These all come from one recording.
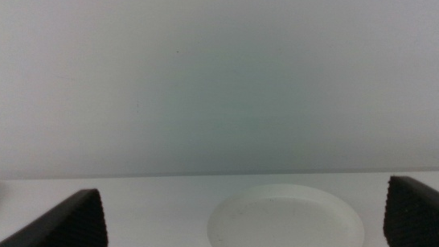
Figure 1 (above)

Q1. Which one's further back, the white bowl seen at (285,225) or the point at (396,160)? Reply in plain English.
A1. Probably the point at (396,160).

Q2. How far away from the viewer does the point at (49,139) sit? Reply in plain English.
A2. It's about 67.8 cm away.

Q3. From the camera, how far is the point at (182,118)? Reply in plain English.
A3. Its depth is about 64.7 cm.

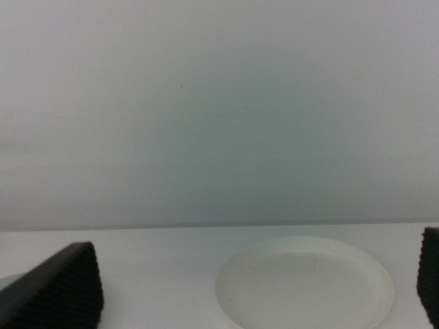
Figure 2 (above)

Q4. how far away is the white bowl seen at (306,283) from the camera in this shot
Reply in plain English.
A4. 47.4 cm, roughly.

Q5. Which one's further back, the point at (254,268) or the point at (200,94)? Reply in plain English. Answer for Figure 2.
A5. The point at (200,94), it's more distant.

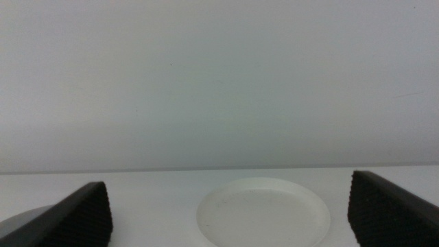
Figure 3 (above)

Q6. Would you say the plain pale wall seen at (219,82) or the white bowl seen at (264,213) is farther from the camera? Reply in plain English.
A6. The plain pale wall is further.

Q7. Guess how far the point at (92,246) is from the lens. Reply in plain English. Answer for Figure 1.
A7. Approximately 11.2 cm.

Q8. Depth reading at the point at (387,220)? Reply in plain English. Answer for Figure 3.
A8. Its depth is about 9.5 cm.

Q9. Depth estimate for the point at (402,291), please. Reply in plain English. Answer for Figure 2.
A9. That's 44.5 cm.

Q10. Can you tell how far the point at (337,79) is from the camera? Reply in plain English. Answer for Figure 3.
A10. 60.2 cm from the camera.

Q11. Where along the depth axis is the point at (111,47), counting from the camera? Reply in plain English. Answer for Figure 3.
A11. Looks like 60.0 cm.

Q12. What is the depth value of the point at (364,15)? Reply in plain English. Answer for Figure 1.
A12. Depth: 56.8 cm.

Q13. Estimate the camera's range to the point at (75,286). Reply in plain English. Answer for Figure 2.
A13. It's about 10.7 cm away.

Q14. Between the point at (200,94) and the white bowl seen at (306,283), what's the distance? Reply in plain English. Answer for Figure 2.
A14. Just about 30.6 cm.

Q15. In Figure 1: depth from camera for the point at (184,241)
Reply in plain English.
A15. Roughly 45.5 cm from the viewpoint.

